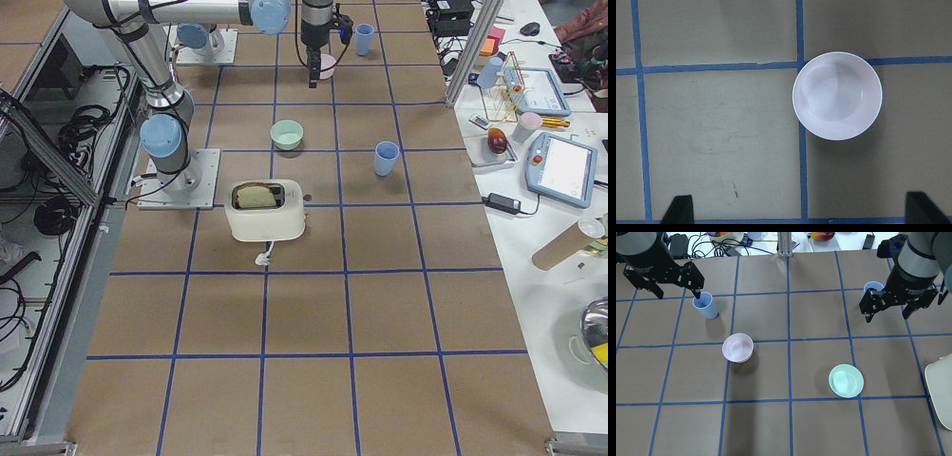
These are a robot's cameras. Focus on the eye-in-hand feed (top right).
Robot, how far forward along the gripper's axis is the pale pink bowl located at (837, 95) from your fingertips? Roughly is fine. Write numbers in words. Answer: Thirty-four centimetres
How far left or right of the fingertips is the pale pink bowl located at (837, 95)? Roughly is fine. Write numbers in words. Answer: Right eight centimetres
